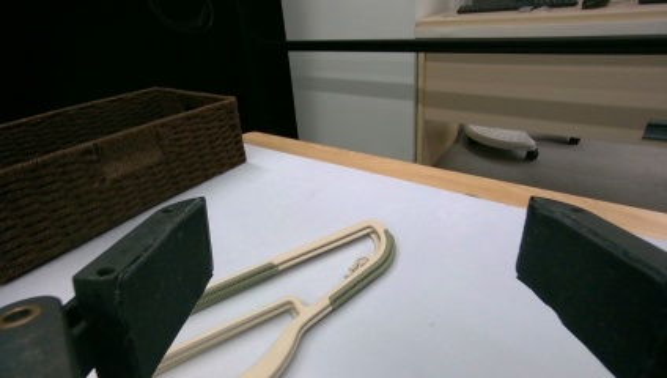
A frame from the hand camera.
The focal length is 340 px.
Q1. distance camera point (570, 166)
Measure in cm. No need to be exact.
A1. Approximately 166 centimetres.

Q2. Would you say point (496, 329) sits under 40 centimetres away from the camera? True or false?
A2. True.

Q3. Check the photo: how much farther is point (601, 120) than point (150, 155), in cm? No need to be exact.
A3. Depth difference is 70 centimetres.

